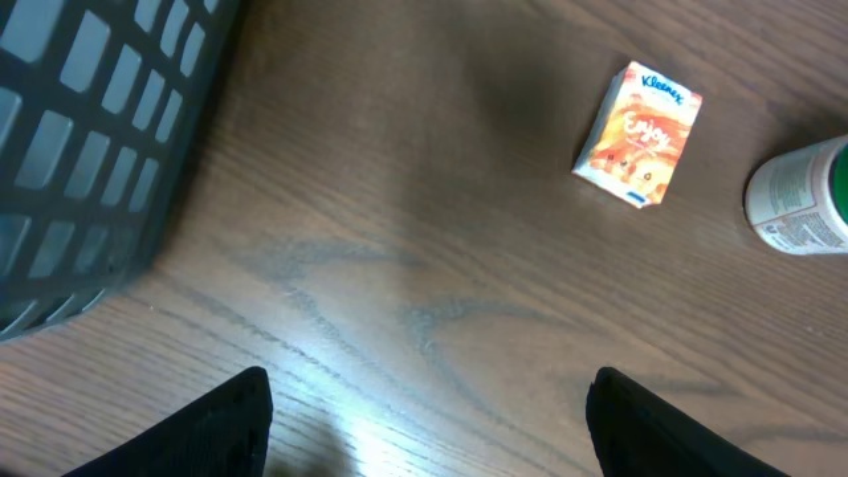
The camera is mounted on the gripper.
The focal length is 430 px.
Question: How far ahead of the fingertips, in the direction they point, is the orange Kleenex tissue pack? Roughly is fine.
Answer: 18cm

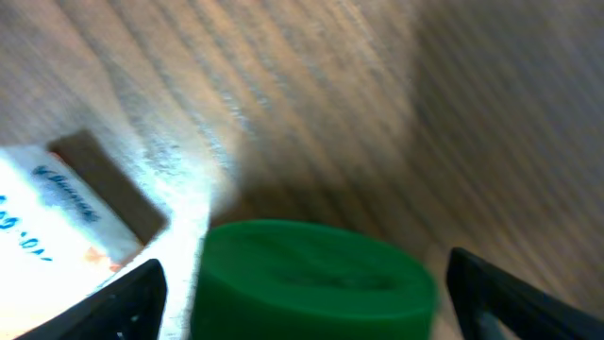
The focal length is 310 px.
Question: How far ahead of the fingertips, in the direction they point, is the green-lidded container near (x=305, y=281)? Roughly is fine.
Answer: 1cm

